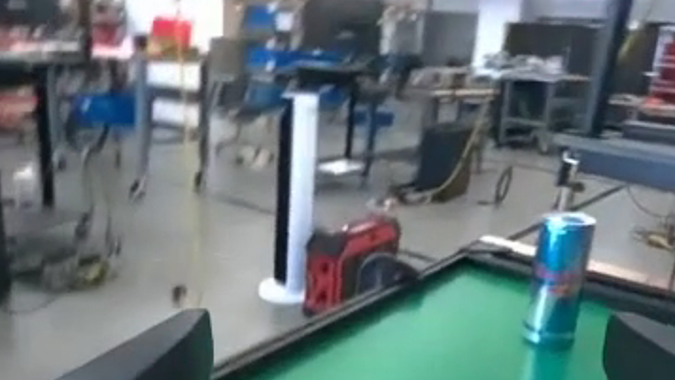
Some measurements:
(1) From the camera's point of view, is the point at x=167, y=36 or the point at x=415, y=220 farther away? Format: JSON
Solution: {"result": "point at x=167, y=36"}
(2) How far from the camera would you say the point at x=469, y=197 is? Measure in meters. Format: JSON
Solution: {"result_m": 3.87}
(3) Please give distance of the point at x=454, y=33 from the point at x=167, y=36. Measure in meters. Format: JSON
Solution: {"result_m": 1.95}
